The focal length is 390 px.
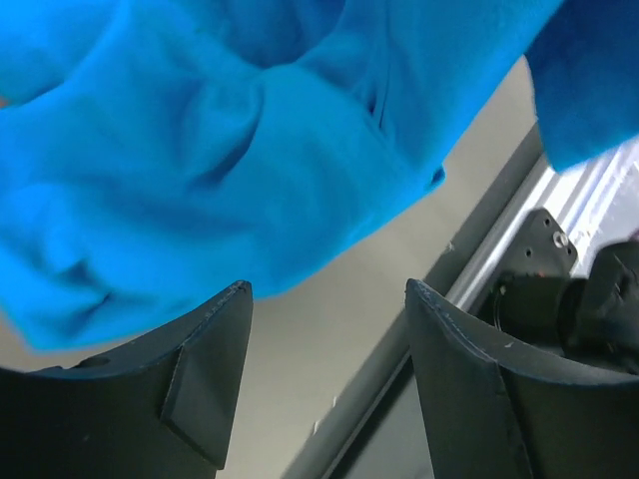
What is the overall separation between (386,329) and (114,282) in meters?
0.187

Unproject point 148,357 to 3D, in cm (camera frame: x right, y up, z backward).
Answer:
(-3.5, -2.3, -7.6)

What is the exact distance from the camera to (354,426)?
280 millimetres

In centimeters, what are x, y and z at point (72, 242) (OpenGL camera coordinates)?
(-12.3, -0.1, -18.9)

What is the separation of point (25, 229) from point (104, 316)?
2.21 inches

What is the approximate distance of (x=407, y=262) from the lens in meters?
0.304

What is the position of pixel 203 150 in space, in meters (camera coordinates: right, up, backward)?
(-0.066, 0.049, -0.211)

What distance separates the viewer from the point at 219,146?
210mm

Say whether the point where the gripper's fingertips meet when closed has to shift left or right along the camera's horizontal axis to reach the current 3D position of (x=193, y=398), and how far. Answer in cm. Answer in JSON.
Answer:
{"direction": "left", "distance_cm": 3.1}

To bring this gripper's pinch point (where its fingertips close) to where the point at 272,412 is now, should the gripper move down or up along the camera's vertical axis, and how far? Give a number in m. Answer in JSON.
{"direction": "down", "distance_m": 0.093}

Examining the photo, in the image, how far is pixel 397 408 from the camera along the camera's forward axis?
29.0cm

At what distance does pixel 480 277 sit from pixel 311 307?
0.155 metres

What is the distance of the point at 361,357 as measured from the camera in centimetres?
28.2

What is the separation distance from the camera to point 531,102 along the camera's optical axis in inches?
14.95

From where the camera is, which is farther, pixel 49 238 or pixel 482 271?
pixel 482 271

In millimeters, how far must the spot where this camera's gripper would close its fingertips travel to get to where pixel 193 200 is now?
108

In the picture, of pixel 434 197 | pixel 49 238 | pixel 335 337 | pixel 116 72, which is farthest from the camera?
pixel 434 197

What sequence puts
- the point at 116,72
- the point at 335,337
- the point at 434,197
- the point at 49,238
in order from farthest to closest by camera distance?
the point at 434,197 → the point at 335,337 → the point at 116,72 → the point at 49,238

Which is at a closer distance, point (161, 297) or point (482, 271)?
point (161, 297)

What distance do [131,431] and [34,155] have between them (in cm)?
19.1

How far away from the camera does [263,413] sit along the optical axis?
24.9cm

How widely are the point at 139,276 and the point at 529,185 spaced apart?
34.3cm

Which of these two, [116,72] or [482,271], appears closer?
[116,72]

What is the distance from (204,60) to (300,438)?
0.246 m

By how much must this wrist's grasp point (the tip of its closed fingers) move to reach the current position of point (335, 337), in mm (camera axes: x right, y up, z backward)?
(7, -49, -125)

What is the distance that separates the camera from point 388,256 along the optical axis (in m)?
0.297

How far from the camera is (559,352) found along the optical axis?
0.898 ft
